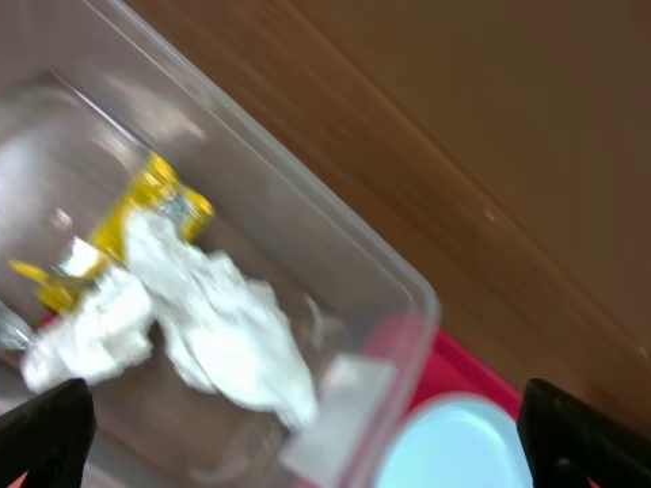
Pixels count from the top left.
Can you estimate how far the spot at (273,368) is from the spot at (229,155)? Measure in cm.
The distance is about 13.7cm.
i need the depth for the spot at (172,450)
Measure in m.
It's roughly 0.274m from the lens.
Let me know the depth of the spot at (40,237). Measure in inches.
It's about 10.5in away.
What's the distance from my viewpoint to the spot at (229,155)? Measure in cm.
That's 26.8cm.
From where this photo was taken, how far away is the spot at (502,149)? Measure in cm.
Close to 40.9cm.
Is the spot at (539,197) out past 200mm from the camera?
yep
